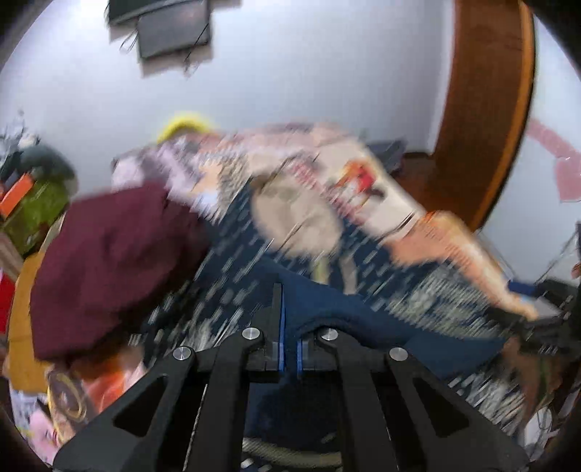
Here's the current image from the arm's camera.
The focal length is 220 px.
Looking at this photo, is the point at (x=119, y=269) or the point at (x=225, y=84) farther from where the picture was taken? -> The point at (x=225, y=84).
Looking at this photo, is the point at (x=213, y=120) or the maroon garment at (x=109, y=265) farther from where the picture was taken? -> The point at (x=213, y=120).
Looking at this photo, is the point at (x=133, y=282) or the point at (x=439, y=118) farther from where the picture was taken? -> The point at (x=439, y=118).
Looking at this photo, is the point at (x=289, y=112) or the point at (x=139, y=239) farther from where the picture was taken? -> The point at (x=289, y=112).
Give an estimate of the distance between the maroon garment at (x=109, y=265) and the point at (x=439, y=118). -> 233.1 centimeters.
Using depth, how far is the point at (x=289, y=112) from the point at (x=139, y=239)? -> 134.0 centimeters.
